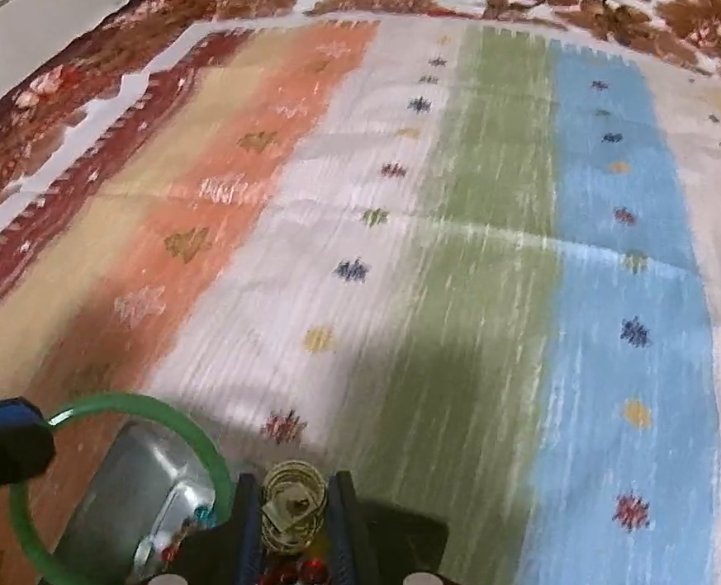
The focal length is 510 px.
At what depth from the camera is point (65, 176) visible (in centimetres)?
46.8

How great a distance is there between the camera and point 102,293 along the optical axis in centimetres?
34.0

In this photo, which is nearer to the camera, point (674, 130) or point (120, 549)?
point (120, 549)

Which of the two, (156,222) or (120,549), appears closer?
(120,549)

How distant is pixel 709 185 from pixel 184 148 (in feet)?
1.642

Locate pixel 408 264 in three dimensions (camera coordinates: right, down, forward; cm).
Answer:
(3.2, -1.9, 33.7)

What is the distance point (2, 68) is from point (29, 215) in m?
0.526

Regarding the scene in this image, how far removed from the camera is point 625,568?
0.642 ft

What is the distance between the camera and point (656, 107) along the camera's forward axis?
0.474 m

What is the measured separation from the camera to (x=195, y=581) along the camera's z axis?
2.92 inches

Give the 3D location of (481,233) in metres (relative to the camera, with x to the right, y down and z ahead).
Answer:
(0.086, -0.043, 0.353)

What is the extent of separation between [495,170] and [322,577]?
0.331m

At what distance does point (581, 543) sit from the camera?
208 mm

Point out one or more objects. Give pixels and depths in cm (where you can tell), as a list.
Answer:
- coiled gold chain [291, 504]
- striped bedspread [585, 296]: 31.1 cm
- bangle [206, 450]

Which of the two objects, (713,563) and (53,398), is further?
(53,398)

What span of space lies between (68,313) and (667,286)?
0.429 metres

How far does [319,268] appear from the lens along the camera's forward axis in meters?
0.340

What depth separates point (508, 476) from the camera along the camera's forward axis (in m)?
0.238
